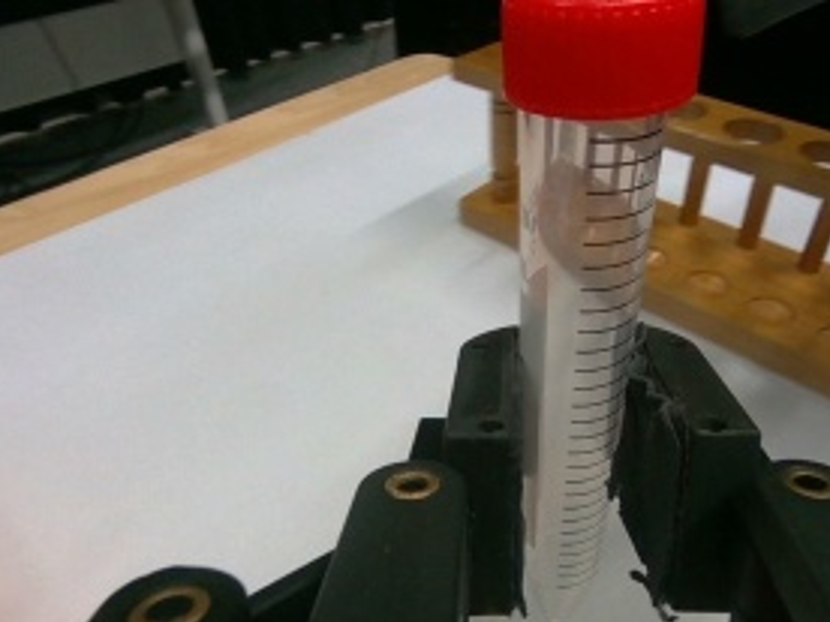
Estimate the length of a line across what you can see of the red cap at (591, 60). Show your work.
Physical size ≈ 1.9 cm
Edges: (503, 60), (699, 60)
Apparent size = 699 − 503 = 196 px
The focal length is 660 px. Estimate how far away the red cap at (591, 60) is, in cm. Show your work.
Distance = focal length × physical size ÷ apparent size = 660 × 1.9 ÷ 196 = 6.4 cm
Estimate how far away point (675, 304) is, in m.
0.285
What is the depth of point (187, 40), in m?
1.514
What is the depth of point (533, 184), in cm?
7.0
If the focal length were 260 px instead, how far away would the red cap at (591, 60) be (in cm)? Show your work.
Distance = focal length × physical size ÷ apparent size = 260 × 1.9 ÷ 196 = 2.5 cm
